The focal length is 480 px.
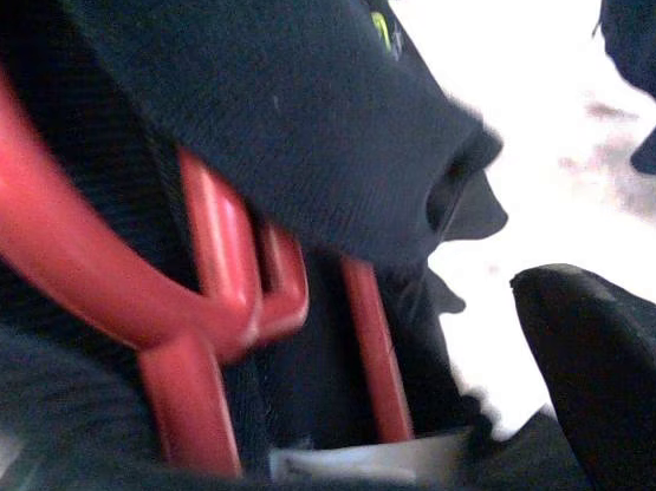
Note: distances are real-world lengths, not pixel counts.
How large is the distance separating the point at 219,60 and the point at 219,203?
2.0 centimetres

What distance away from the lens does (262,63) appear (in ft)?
0.22

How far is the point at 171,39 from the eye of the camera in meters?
0.06

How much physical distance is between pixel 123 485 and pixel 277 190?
43mm

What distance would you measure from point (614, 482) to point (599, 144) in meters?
0.77

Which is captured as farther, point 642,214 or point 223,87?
point 642,214

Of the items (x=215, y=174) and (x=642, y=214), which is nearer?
(x=215, y=174)

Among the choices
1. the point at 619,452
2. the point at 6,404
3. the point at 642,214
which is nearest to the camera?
the point at 6,404

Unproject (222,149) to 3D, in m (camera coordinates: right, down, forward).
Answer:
(-0.015, -0.014, 0.067)

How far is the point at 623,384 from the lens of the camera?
0.07 meters

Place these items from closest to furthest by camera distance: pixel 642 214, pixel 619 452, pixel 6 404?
pixel 6 404 < pixel 619 452 < pixel 642 214

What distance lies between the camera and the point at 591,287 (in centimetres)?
8.0

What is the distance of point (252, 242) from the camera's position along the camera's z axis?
0.07 metres

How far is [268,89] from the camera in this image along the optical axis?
6.9cm

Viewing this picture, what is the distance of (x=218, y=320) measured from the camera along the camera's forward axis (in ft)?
0.21

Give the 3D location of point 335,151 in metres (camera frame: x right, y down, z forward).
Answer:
(0.001, -0.015, 0.077)

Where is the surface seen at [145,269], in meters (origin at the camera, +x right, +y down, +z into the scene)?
(-0.024, 0.003, 0.061)

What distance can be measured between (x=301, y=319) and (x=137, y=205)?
31 mm

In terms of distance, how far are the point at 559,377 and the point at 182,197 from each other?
0.07m

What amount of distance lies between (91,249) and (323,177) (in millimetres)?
36

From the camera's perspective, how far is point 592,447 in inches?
3.02

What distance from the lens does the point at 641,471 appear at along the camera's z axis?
0.223ft
